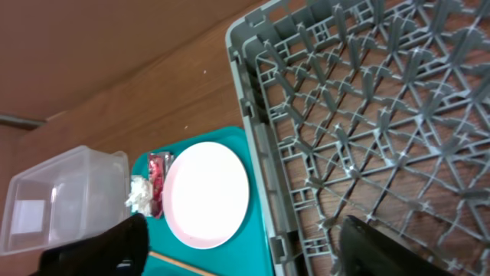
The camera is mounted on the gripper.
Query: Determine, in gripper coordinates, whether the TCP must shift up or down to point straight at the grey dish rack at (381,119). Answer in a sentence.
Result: Shift down.
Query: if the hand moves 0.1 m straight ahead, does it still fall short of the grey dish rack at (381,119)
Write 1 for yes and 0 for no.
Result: 1
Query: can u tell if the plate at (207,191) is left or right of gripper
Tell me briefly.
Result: Left, as far as I can tell.
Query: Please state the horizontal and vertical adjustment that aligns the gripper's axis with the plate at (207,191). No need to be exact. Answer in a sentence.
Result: The gripper should go 0.07 m left and 0.21 m down.
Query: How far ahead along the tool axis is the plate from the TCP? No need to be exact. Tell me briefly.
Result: 0.30 m.
